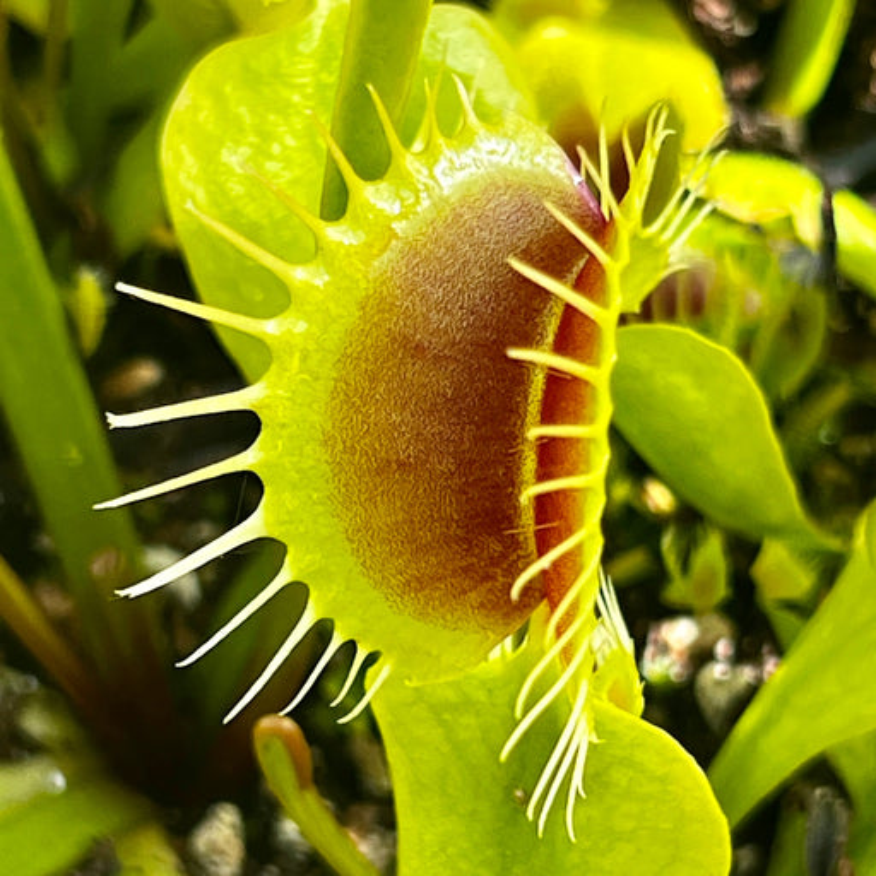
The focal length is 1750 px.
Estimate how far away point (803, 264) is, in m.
0.110
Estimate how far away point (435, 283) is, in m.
0.062
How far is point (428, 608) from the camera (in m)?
0.064
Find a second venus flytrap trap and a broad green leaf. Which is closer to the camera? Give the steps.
Second venus flytrap trap: at (450, 414), depth: about 6.2 cm
Broad green leaf: at (705, 432), depth: about 8.9 cm
Depths: 6.2 < 8.9
Closer: second venus flytrap trap
